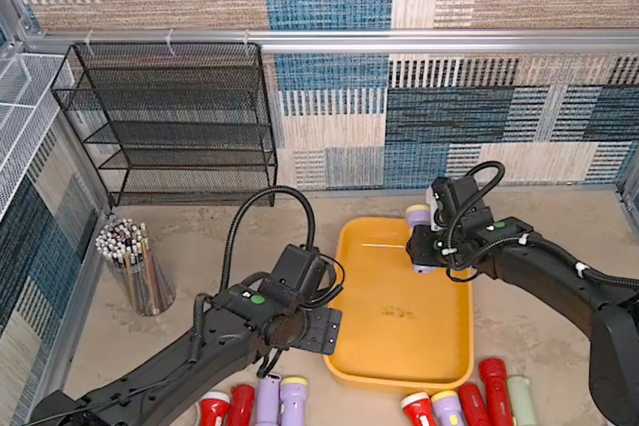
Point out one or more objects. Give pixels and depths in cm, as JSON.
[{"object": "black mesh shelf rack", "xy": [165, 125], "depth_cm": 111.4}]
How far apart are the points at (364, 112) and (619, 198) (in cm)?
61.1
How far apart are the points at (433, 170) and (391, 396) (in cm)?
54.3
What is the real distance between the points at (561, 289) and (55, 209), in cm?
93.8
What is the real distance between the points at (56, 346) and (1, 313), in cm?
17.2
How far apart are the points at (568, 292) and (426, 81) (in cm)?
58.8
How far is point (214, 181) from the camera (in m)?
1.241
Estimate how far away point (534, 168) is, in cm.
123.6
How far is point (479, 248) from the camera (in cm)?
71.7
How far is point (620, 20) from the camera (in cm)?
96.1
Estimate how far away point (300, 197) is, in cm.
73.1
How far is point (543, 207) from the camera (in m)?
1.196
